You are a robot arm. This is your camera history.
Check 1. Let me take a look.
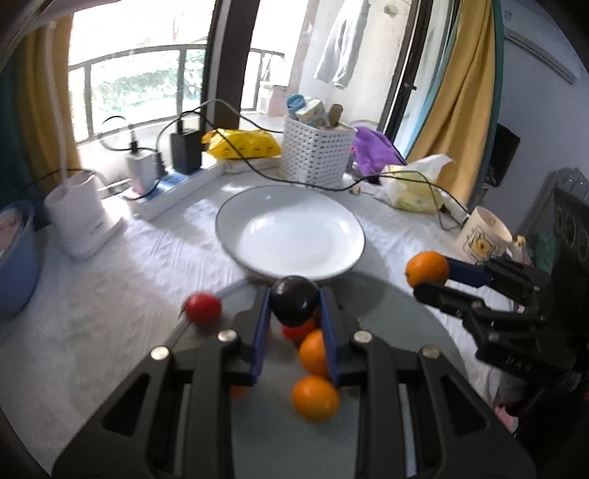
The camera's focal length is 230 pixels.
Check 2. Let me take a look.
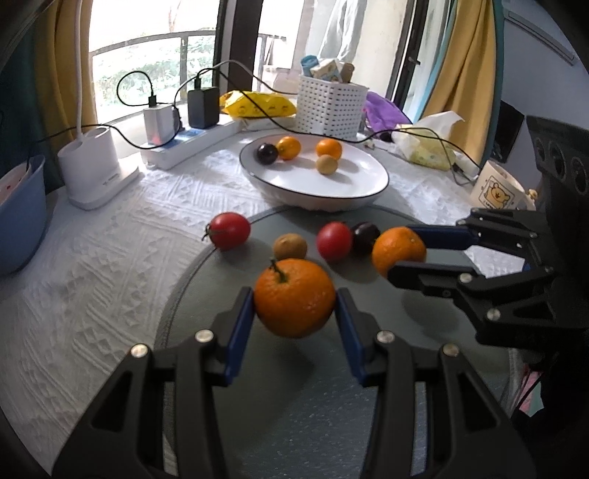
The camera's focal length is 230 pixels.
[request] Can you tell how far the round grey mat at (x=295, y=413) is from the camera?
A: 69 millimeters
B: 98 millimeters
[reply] B
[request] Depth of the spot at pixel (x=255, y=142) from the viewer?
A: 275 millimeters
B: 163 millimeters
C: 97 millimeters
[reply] A
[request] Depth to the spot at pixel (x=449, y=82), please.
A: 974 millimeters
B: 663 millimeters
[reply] B
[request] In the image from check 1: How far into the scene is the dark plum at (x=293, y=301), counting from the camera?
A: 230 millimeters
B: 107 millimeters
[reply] B
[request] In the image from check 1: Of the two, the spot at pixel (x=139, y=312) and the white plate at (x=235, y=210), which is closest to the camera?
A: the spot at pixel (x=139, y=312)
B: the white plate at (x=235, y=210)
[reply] A
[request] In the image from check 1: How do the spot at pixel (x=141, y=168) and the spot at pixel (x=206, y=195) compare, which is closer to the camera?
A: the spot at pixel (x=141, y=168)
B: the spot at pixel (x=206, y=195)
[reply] A
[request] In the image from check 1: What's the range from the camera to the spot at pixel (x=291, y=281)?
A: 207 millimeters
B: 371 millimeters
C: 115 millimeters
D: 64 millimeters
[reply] C
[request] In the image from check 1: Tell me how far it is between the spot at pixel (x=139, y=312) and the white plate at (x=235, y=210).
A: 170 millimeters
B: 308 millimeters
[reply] A
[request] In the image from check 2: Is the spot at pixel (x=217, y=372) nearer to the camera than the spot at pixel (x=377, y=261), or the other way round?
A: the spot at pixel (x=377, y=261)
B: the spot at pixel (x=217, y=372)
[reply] B
